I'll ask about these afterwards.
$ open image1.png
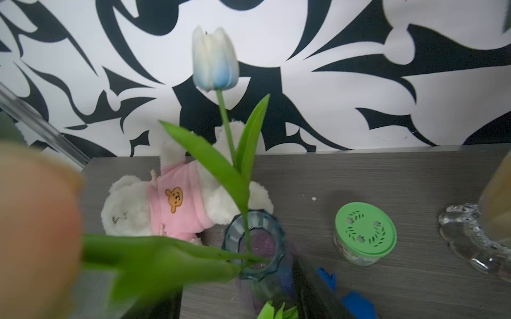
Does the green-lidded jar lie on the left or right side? right
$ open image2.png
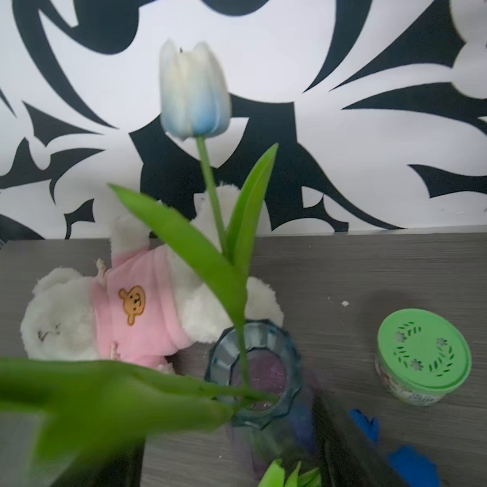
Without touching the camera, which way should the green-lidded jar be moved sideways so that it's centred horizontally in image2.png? left
